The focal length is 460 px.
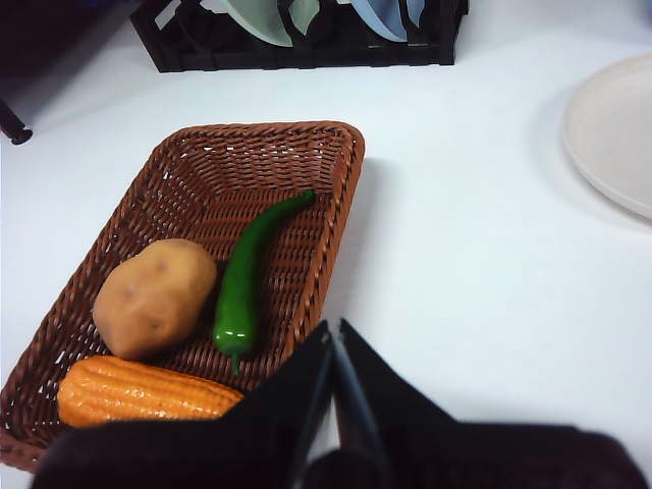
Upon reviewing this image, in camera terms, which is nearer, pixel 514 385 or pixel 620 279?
pixel 514 385

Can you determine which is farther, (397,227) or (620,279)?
(397,227)

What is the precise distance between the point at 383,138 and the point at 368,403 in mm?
407

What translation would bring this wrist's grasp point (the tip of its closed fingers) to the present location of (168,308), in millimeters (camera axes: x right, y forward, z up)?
(-112, 185, -14)

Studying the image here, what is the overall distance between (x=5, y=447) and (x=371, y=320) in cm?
24.1

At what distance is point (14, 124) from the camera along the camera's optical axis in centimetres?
61.1

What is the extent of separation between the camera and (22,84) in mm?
738

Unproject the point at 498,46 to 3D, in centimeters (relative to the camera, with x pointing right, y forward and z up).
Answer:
(18.4, 51.6, 22.0)

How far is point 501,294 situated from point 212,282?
0.209m

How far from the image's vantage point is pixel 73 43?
79.1cm

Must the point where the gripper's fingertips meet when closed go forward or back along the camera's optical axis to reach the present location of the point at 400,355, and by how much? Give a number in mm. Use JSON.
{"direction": "forward", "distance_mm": 196}

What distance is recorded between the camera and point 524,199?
1.237 feet

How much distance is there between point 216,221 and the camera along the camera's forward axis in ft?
1.385

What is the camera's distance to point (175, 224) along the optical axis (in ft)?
1.359

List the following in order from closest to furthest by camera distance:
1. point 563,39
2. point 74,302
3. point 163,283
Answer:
point 163,283 → point 74,302 → point 563,39

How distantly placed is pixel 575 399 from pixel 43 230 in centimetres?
51.3

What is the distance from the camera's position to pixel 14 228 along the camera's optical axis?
505 millimetres

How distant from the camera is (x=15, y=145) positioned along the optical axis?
0.621 m

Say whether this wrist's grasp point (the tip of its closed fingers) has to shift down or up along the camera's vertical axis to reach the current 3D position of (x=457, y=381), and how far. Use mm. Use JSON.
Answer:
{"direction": "down", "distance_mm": 61}

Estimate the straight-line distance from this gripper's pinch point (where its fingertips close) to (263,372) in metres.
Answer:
0.212

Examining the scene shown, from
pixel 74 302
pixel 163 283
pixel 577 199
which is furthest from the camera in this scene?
pixel 577 199

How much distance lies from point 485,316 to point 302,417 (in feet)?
0.882

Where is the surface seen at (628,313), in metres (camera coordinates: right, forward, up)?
(0.192, 0.301, -0.046)

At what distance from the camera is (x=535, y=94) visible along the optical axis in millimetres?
453

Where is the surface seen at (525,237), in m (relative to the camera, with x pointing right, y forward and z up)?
(0.147, 0.354, 0.004)

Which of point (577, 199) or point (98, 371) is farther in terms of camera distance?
point (577, 199)

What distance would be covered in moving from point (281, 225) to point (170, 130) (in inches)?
10.09
